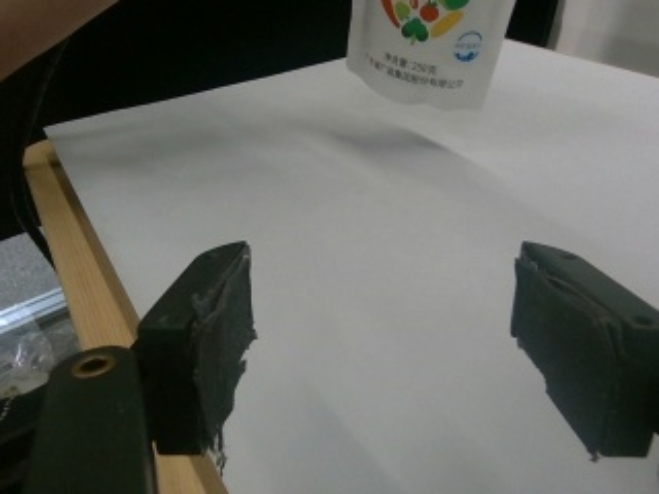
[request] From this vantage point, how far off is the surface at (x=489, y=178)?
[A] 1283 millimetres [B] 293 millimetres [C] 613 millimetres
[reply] [B]
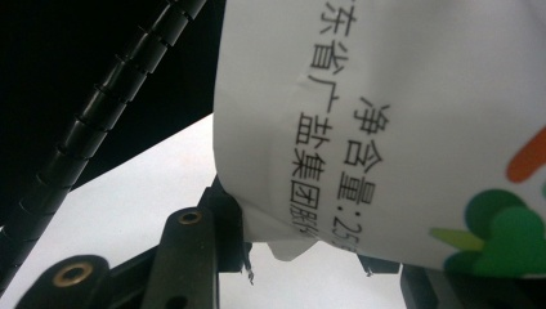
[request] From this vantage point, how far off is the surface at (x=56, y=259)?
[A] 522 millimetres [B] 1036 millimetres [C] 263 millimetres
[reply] [C]
